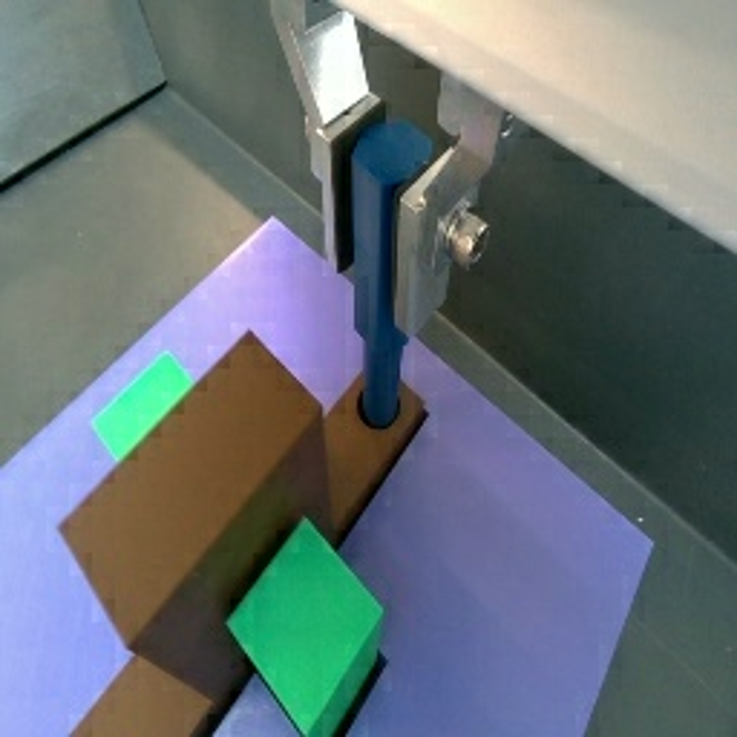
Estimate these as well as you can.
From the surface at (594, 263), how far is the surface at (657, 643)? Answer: 14 centimetres.
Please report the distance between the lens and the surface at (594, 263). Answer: 23 centimetres.
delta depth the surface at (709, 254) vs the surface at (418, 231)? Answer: 8 centimetres.
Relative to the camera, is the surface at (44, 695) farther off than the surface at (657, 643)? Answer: Nope.
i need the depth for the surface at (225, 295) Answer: 24 centimetres.
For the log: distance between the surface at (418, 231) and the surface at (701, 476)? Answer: 21 centimetres.
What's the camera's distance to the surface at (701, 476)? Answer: 23 centimetres.
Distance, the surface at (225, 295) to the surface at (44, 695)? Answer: 15 centimetres.
